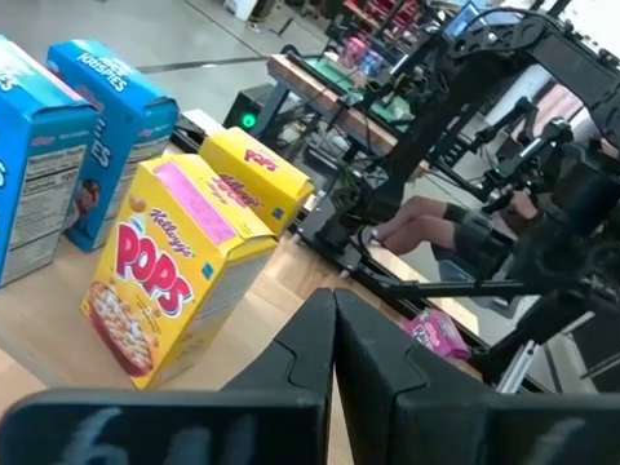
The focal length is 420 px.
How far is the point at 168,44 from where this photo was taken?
3619 millimetres

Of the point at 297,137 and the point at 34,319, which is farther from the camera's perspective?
the point at 297,137

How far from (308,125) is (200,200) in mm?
2648

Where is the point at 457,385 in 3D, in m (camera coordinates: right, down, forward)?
(0.021, 0.022, 0.059)

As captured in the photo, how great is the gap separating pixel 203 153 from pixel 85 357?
0.473 ft

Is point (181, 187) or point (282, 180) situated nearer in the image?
point (181, 187)

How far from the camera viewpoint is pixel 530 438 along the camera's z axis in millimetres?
37

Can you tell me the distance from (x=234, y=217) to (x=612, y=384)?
3410 mm

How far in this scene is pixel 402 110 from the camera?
6.911ft

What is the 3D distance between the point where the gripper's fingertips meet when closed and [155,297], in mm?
144

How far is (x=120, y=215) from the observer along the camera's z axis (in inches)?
8.87

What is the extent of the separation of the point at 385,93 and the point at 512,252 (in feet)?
4.90

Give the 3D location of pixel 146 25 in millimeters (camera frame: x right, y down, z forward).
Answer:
(-1461, -1851, 3685)

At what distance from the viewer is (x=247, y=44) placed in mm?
4822

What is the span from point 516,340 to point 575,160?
1.282ft

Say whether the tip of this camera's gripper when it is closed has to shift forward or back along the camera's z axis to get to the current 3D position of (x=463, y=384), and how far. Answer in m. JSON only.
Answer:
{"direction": "back", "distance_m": 0.051}

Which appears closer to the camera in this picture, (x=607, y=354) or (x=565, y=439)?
(x=565, y=439)

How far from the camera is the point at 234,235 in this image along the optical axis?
0.649 feet

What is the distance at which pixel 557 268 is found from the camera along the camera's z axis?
0.46 meters

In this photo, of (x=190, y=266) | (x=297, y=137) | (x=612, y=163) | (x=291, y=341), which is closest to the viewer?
(x=291, y=341)

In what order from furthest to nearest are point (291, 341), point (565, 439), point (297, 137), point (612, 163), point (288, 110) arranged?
point (297, 137)
point (288, 110)
point (612, 163)
point (291, 341)
point (565, 439)

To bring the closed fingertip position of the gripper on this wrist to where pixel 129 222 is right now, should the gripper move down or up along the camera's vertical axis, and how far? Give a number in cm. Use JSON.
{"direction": "up", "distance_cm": 2.5}

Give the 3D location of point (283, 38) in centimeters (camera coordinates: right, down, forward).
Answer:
(-36.1, -260.9, 561.1)

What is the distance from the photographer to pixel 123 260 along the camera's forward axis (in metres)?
0.23

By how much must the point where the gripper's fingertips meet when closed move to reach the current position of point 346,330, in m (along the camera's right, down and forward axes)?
(0.000, -0.001, -0.026)

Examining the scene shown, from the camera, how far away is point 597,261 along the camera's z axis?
44.9 centimetres

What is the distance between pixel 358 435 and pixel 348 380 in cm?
1.0
